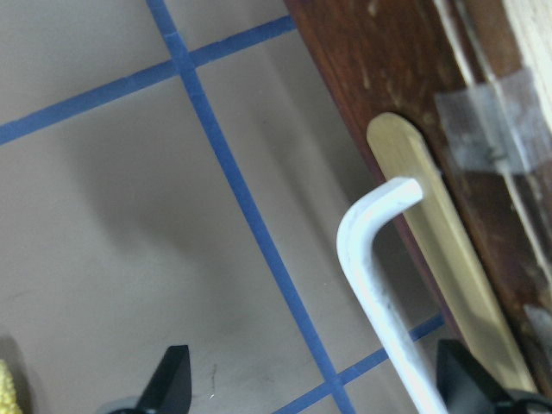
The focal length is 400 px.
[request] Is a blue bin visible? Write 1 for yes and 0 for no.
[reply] 0
